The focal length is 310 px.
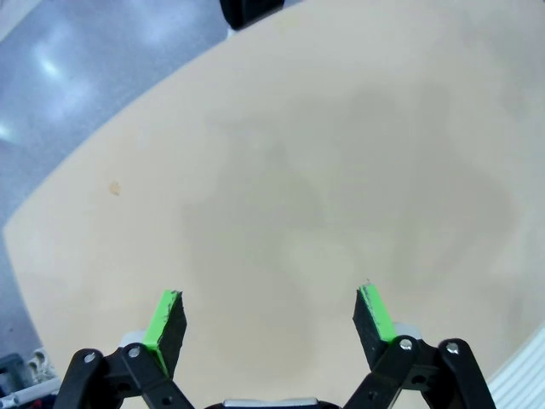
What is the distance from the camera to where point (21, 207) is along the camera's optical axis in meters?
0.395

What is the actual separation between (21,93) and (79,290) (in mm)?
2124

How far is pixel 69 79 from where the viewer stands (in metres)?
1.495

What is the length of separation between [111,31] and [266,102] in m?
1.814

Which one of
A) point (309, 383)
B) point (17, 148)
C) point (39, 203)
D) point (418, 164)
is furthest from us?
point (17, 148)

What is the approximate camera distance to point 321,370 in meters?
0.324

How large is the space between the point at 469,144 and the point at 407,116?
0.316 feet

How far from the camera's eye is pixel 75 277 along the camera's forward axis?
0.367 metres

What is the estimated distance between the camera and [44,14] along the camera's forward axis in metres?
1.698

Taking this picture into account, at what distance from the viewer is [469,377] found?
0.074m

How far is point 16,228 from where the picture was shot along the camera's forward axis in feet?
1.278

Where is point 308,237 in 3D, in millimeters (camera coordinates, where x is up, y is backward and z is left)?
(-31, -349, -43)

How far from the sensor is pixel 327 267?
0.342 metres

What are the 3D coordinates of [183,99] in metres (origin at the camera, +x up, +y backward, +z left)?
(0.151, -0.391, 0.119)

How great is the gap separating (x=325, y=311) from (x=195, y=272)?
0.159m

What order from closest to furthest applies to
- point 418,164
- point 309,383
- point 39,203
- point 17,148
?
point 309,383
point 418,164
point 39,203
point 17,148

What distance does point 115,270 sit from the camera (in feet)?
1.190

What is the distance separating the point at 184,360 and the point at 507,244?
0.444 metres

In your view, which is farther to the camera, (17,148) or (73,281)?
(17,148)

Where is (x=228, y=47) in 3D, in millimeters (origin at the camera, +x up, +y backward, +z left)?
(233, -398, 61)

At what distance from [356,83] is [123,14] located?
191.6cm

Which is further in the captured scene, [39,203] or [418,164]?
[39,203]
